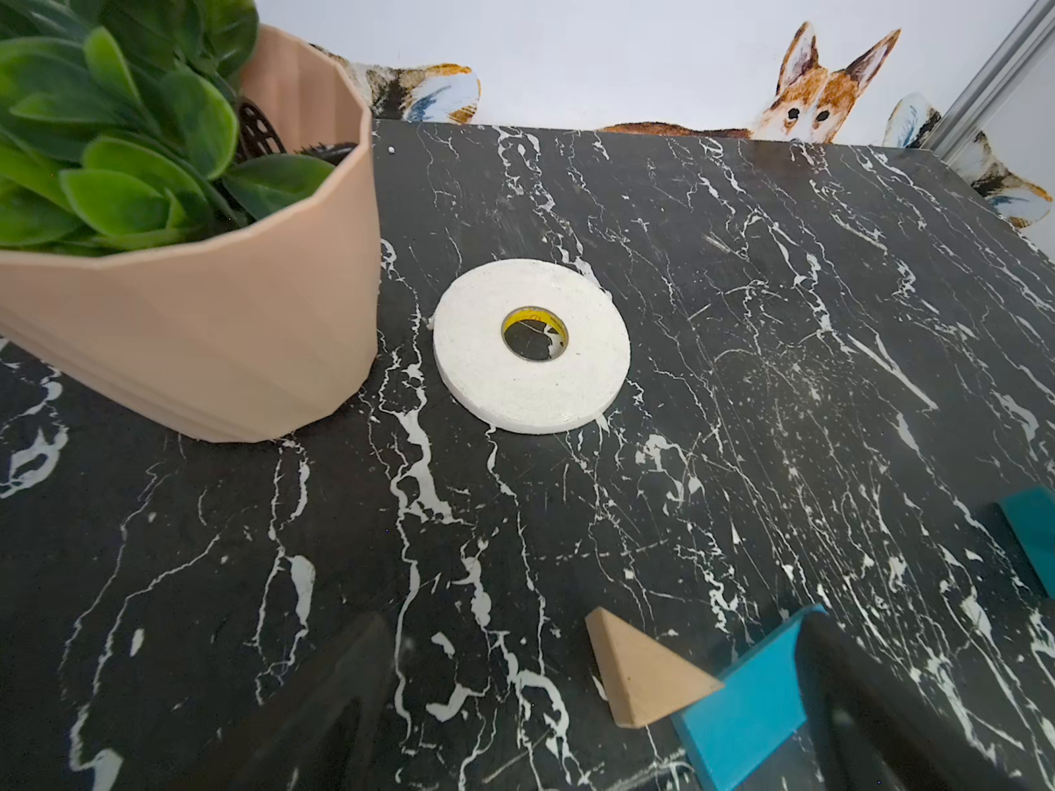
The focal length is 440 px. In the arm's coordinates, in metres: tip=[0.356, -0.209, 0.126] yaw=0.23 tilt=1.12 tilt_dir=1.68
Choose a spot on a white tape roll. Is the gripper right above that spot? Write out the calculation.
White tape roll: pixel (530, 347)
Where the gripper would land: (527, 685)
Gap right in the image: about -0.014 m
Gap up in the image: about 0.169 m
Image right, in the arm's axes = (cos(yaw), sin(yaw)) = (cos(0.23), sin(0.23)) = (0.974, 0.228)
Image up, in the arm's axes = (-sin(yaw), cos(yaw)) = (-0.228, 0.974)
Move = gap right * image right + gap up * image up = -0.014 * (0.974, 0.228) + 0.169 * (-0.228, 0.974) = (-0.052, 0.161) m
Goal = tip + move = (0.356, -0.209) + (-0.052, 0.161) = (0.304, -0.048) m
Distance to move = sqrt((-0.052)^2 + 0.161^2) = 0.169 m
Lined up (within 0.02 m)? 0.169 >= 0.02, so no
